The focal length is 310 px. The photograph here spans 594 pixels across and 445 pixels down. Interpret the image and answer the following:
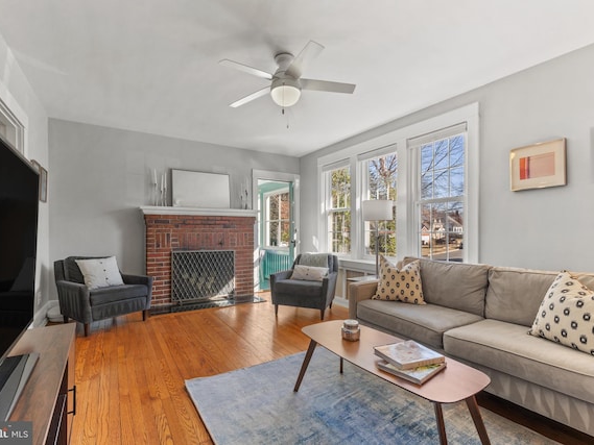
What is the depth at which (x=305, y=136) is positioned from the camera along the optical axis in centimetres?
449

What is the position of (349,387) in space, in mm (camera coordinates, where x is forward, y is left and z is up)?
(2177, -360, -1139)

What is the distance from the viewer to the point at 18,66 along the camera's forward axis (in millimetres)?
2526

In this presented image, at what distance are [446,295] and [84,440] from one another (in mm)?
2722

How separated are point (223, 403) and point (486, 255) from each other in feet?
8.45

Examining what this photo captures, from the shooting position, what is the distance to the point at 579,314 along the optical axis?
1.77 m

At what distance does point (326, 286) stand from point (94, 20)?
123 inches

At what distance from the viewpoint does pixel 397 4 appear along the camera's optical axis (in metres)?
1.89

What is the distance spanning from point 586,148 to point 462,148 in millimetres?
996

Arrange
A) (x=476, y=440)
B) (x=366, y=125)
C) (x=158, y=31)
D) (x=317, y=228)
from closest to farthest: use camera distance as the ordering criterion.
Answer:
(x=476, y=440) → (x=158, y=31) → (x=366, y=125) → (x=317, y=228)

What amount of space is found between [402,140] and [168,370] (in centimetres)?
336

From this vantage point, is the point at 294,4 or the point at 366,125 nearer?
the point at 294,4

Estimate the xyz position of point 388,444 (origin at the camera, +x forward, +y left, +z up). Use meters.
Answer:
(1.62, -0.47, -1.14)

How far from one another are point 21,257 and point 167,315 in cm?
296

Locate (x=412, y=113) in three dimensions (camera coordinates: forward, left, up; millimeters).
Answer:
(3625, -1330, 1257)

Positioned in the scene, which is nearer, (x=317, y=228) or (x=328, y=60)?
(x=328, y=60)

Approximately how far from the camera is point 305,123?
397 centimetres

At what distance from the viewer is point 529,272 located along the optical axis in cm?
237

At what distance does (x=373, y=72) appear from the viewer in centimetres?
269

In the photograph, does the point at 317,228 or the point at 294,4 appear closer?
the point at 294,4

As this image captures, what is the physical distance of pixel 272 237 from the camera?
20.4 ft

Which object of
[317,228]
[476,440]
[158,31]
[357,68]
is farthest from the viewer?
[317,228]

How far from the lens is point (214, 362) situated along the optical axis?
8.48ft
